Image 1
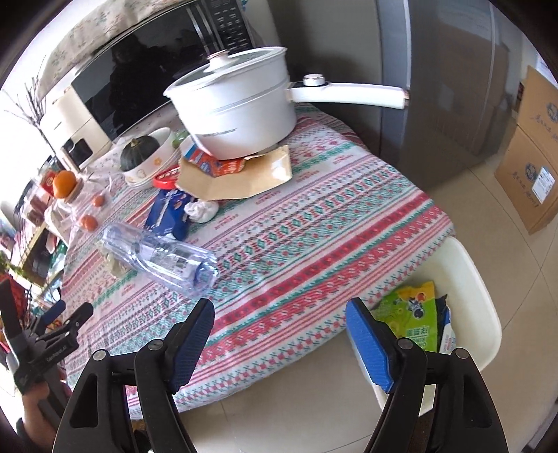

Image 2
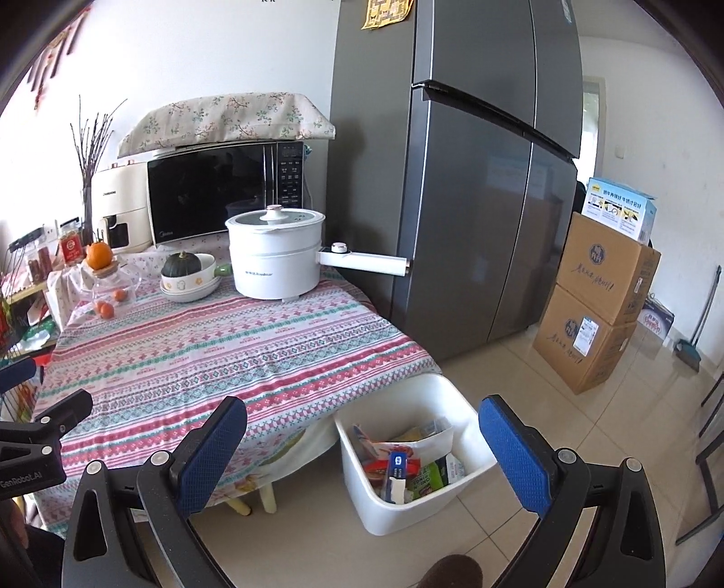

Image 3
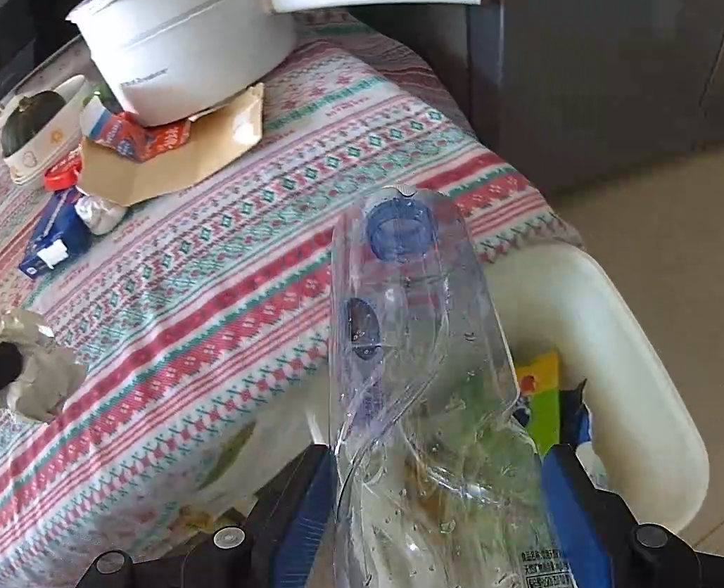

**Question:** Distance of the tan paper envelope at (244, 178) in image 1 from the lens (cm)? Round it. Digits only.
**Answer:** 34

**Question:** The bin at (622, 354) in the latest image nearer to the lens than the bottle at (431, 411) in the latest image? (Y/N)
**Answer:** N

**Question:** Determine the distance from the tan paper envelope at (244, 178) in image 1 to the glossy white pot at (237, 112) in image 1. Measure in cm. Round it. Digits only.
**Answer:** 11

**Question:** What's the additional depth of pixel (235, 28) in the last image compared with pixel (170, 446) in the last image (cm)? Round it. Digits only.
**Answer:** 12

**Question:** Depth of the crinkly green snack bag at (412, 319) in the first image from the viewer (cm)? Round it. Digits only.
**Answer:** 34

